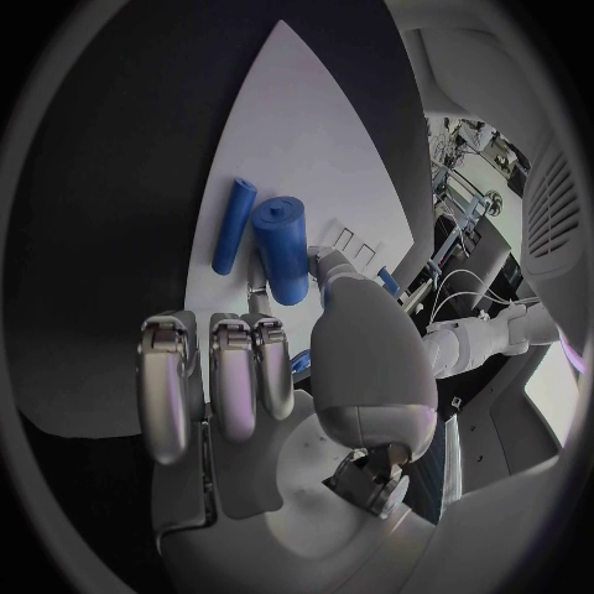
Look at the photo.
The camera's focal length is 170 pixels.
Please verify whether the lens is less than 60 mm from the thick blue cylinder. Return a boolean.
false
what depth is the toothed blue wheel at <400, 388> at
no toothed blue wheel in view
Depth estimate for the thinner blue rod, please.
about 87 mm
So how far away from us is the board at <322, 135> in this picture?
about 91 mm
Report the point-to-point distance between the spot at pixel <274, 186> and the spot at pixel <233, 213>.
about 34 mm
